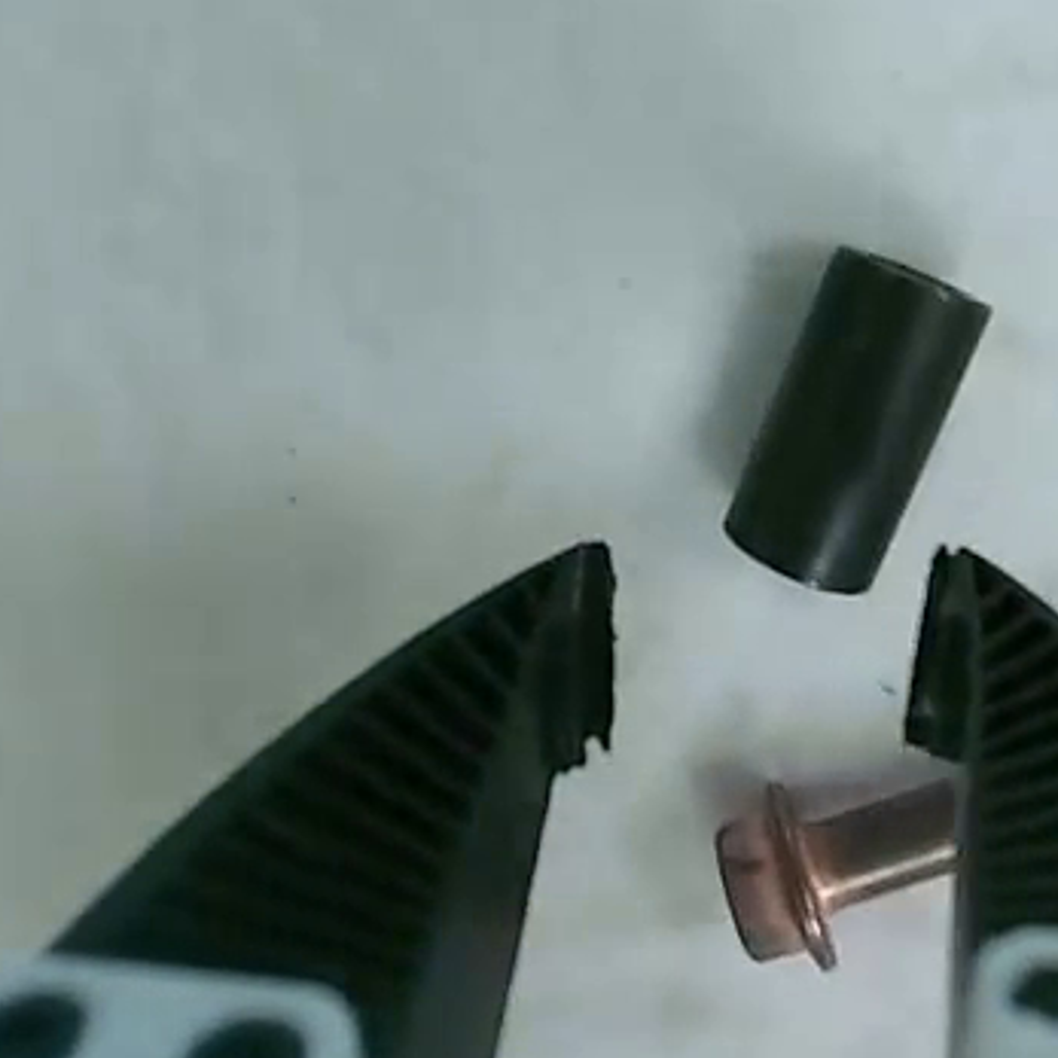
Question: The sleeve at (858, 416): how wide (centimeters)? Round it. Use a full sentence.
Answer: The width across the sleeve at (858, 416) works out to 2 centimeters.

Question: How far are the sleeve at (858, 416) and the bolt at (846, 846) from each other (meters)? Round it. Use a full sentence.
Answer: The distance of the sleeve at (858, 416) from the bolt at (846, 846) is about 0.05 meters.

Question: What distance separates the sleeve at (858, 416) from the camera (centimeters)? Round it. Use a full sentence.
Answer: The sleeve at (858, 416) lies at roughly 15 centimeters from the camera.

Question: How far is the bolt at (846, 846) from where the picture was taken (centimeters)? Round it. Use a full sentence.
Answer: The z-distance from the camera to the bolt at (846, 846) is 16 centimeters.

